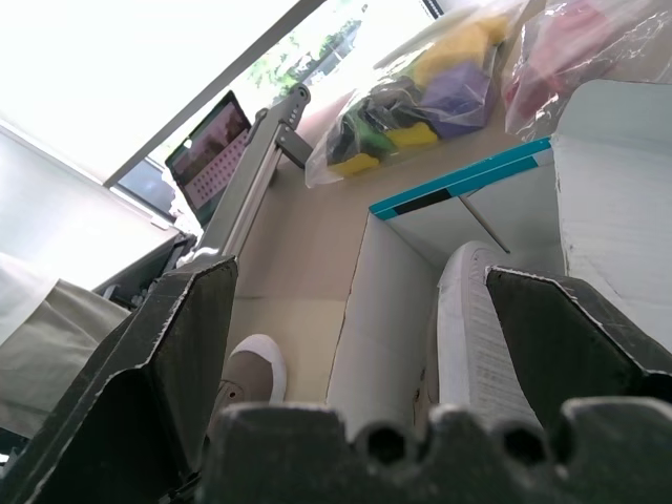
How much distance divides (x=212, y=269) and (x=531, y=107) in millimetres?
324

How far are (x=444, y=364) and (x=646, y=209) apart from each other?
121 millimetres

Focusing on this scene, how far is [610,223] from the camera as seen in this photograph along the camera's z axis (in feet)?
0.623

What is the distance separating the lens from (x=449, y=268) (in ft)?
0.827

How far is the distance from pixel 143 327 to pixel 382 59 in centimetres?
57.1

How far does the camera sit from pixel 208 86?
3.218 ft

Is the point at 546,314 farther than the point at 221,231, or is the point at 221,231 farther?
the point at 221,231

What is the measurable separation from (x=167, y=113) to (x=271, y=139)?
0.590 meters

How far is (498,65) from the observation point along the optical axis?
433mm

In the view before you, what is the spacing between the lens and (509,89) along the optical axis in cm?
35.9

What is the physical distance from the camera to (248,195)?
0.602 meters

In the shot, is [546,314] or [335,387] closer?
[546,314]

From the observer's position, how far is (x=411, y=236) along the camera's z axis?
0.333 m

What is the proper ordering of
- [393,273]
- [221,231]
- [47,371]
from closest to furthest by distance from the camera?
1. [393,273]
2. [221,231]
3. [47,371]

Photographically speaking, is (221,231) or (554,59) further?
(221,231)

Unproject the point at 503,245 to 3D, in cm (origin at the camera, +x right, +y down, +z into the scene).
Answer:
(13.2, -0.4, 31.7)

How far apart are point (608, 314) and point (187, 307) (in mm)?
70

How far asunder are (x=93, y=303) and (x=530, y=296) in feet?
3.523

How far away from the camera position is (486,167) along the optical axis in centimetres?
26.3

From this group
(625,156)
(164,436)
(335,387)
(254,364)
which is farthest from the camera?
(254,364)

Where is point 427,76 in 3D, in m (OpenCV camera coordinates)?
(0.102, -0.182, 0.432)

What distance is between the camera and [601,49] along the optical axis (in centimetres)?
29.7

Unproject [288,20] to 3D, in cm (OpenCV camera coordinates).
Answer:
(-8.2, -45.0, 80.7)
